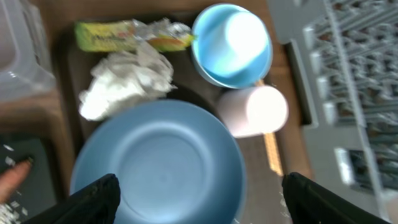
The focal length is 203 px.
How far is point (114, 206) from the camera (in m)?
0.094
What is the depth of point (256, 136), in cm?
33.0
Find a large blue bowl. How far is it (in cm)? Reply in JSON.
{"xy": [159, 168], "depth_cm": 28.1}
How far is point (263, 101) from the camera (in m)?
0.239
